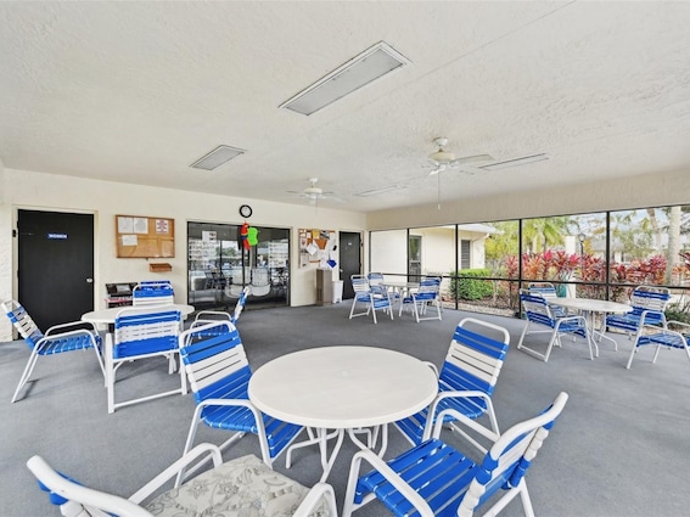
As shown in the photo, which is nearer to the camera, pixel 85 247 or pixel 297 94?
pixel 297 94

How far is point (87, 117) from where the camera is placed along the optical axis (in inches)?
128

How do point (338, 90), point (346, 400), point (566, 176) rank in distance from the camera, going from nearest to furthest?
point (346, 400) < point (338, 90) < point (566, 176)

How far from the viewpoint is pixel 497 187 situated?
618 cm

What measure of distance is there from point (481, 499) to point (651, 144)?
4.69 metres

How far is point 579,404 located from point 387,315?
448 cm

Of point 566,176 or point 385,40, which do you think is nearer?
point 385,40

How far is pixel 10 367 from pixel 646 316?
793cm

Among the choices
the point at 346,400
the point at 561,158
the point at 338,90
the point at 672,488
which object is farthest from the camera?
the point at 561,158

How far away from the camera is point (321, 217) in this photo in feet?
29.5

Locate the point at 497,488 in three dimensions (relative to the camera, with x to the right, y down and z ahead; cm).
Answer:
(56, 84, 116)

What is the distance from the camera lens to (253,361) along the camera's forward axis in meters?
4.07

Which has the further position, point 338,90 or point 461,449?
point 338,90

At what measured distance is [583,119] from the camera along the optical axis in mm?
3088

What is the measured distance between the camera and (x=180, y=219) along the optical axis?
22.0 ft

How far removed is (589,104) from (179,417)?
14.5ft

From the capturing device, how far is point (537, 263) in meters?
6.64

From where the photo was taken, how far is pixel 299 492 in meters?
1.27

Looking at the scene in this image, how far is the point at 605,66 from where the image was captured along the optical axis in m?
2.22

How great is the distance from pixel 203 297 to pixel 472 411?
259 inches

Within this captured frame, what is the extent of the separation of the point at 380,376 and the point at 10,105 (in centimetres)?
392

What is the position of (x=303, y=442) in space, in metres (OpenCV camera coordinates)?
(-0.29, 1.30, 2.31)

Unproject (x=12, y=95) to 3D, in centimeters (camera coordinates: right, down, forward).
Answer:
(-275, -135, 284)
